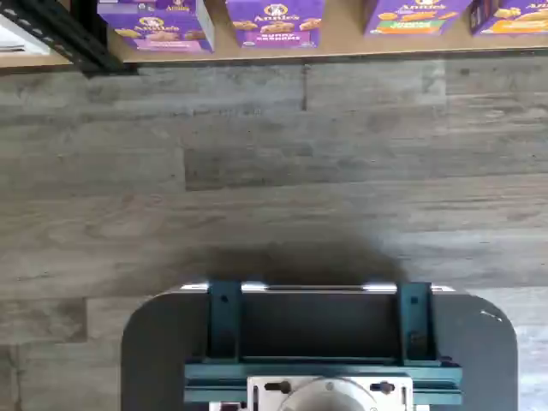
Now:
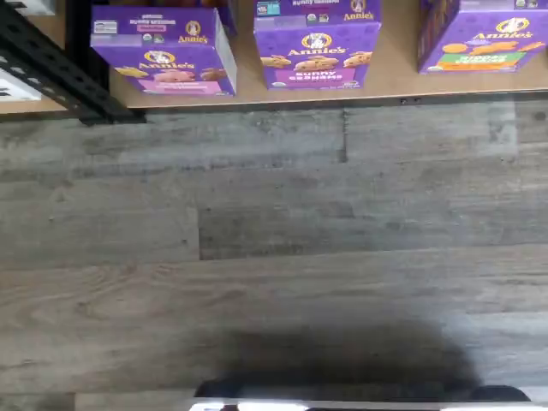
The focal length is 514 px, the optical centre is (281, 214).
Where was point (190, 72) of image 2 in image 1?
[175, 33]
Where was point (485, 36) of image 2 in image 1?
[409, 7]
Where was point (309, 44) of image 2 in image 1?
[270, 12]
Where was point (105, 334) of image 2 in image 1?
[109, 251]
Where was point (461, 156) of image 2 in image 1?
[400, 105]
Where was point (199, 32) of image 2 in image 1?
[183, 2]
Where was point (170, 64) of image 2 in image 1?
[160, 27]
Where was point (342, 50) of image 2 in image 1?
[297, 17]
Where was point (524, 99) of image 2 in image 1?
[452, 58]
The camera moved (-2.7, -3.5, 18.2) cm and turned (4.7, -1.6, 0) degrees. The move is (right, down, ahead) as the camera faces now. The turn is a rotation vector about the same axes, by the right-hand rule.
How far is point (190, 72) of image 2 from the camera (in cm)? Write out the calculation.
Same point in image 1: (175, 33)
Lens distortion: small
Corrected for the turn = (175, 33) rotated by (-4.7, 1.6, 0) degrees = (192, 80)
Shift in y = 80 - 72 = 8 px, too small to triangulate
Estimated depth: about 64.5 cm
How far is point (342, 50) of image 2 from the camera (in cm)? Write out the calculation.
Same point in image 1: (297, 17)
Lens distortion: small
Corrected for the turn = (297, 17) rotated by (-4.7, 1.6, 0) degrees = (311, 64)
Shift in x = 311 - 342 = -31 px
Pixels from centre = 311 - 281 = 30 px
Depth = (focal length * move right - pixels from centre * move ahead) / shift = (514 * (-2.7) - 30 * 18.2) / (-31) = (-1387.8 - 546) / (-31) = -1933.8 / (-31) = 62.4 cm
